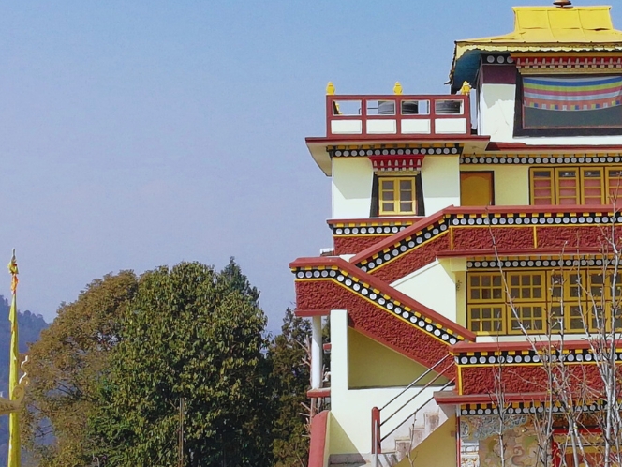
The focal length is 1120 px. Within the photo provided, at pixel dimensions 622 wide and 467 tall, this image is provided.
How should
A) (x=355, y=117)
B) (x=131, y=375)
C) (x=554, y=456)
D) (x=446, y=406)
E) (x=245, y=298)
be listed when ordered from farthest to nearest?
(x=245, y=298)
(x=131, y=375)
(x=355, y=117)
(x=446, y=406)
(x=554, y=456)

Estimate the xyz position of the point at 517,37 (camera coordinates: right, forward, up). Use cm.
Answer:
(521, 2766, 494)

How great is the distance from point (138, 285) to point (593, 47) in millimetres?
26207

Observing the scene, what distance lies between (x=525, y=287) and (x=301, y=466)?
20.3 metres

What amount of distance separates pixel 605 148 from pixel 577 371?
26.1 ft

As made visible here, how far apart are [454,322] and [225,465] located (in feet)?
65.7

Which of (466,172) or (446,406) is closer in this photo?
(446,406)

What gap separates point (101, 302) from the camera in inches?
2095

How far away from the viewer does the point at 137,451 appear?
130 feet

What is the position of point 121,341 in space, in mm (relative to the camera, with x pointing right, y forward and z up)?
(-7271, 45241, -4160)

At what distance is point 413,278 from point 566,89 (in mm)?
6839

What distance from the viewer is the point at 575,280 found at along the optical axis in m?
24.4

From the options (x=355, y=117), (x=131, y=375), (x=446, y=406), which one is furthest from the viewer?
(x=131, y=375)

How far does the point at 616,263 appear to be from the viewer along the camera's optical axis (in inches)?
299

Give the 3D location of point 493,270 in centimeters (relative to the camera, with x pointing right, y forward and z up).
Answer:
(402, 2450, -83)

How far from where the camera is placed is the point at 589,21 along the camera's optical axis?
1150 inches

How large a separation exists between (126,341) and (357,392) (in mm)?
19728

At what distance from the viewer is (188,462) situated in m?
40.4

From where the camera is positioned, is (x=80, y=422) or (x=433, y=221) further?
(x=80, y=422)

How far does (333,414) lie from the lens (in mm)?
23644

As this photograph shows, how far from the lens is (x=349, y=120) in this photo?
86.4ft

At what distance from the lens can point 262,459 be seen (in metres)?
42.4
